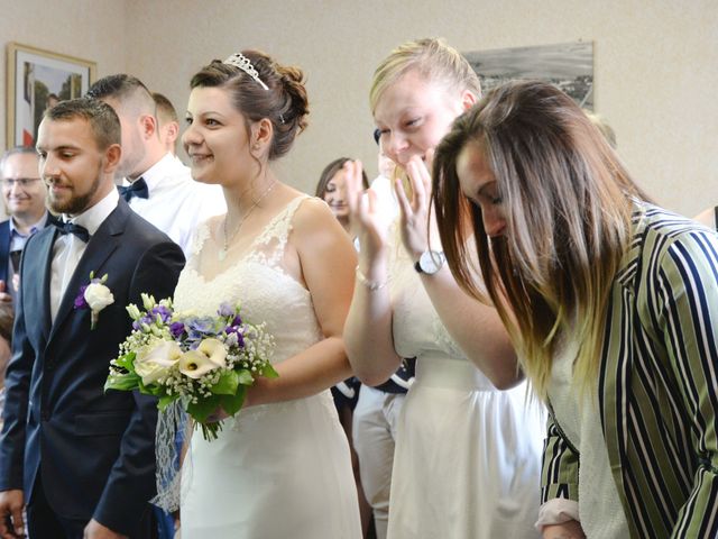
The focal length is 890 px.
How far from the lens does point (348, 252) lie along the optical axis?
7.46ft

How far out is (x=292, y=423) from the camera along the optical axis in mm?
2260

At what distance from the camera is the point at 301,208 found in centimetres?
232

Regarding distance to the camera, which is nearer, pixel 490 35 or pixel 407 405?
pixel 407 405

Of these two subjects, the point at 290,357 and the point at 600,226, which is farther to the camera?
the point at 290,357

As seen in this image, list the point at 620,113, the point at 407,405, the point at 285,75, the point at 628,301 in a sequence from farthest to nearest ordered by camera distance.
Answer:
the point at 620,113
the point at 285,75
the point at 407,405
the point at 628,301

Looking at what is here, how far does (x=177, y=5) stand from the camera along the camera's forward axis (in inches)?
266

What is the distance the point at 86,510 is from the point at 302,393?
2.54 ft

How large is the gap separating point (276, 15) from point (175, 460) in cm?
465

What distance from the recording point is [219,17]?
659cm

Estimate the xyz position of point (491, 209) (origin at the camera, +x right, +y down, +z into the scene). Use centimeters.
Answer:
(21, -9, 141)

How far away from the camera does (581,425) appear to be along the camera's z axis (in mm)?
1430

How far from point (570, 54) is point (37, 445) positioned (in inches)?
155

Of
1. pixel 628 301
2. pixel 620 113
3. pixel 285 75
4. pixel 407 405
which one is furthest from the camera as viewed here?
pixel 620 113

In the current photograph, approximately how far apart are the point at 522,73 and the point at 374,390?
99.4 inches

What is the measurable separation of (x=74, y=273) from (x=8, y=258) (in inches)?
94.9

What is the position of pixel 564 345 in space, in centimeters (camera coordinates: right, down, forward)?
(34, 13, 148)

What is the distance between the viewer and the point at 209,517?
7.37 ft

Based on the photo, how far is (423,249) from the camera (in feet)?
5.99

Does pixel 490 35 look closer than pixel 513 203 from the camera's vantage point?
No

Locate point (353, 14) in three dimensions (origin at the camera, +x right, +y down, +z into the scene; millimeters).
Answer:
(-34, -1733, 6059)

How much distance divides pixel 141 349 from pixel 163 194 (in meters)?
1.78

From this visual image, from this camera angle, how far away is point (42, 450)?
8.22ft
